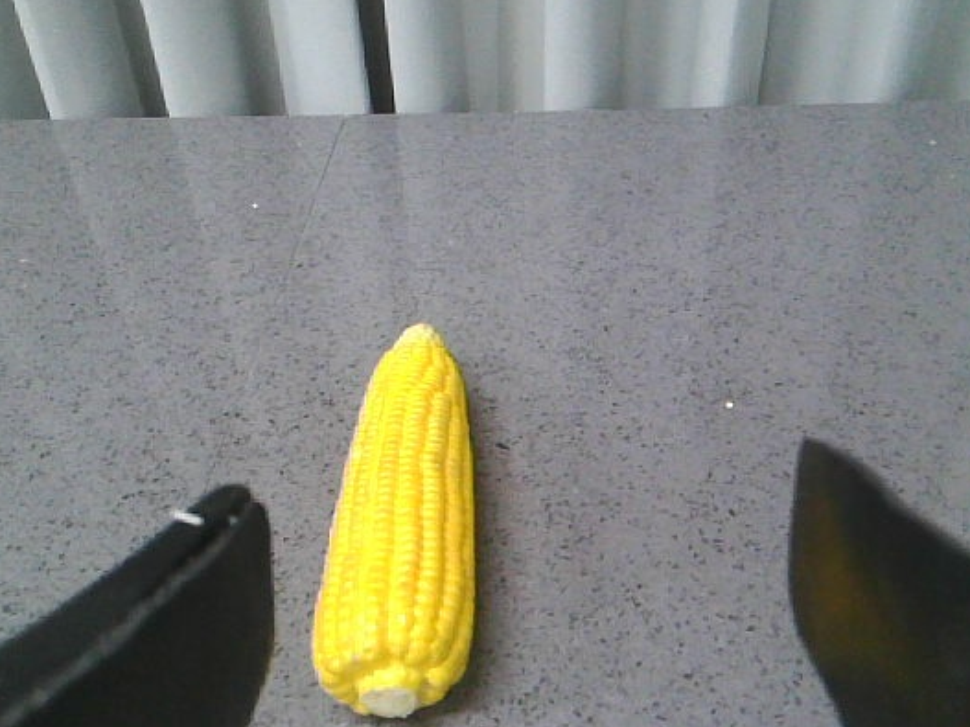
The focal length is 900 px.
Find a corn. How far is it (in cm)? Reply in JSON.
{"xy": [407, 521], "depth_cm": 30.2}
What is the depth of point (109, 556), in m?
0.350
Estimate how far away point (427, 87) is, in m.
0.697
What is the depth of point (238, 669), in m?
0.103
